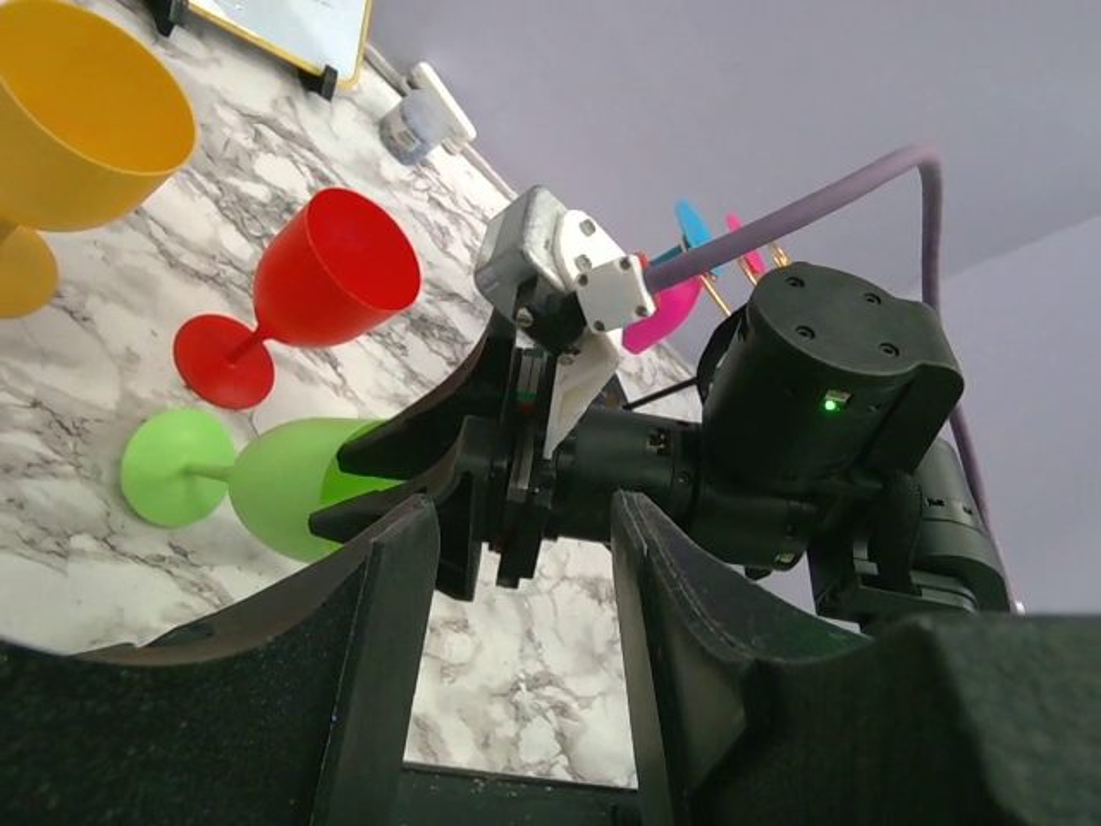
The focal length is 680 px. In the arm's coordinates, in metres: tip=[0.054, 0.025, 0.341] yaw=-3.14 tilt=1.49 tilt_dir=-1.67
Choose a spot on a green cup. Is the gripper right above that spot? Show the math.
Green cup: pixel (181, 468)
Spot straight below the gripper: (10, 696)
Gap right in the picture ≈ 0.040 m
Gap up in the picture ≈ 0.141 m
Picture right, in the arm's axes = (cos(yaw), sin(yaw)) = (cos(-3.14), sin(-3.14)) = (-1.000, -0.002)
Picture up, in the arm's axes = (-sin(yaw), cos(yaw)) = (0.002, -1.000)
Move = gap right × picture right + gap up × picture up = 0.040 × (-1.000, -0.002) + 0.141 × (0.002, -1.000) = (-0.040, -0.141) m
Target = tip + move = (0.054, 0.025) + (-0.040, -0.141) = (0.014, -0.116) m
Length of the move = √((-0.040)² + (-0.141)²) = 0.147 m
Lined up (within 0.02 m)? 0.147 ≥ 0.02, so no
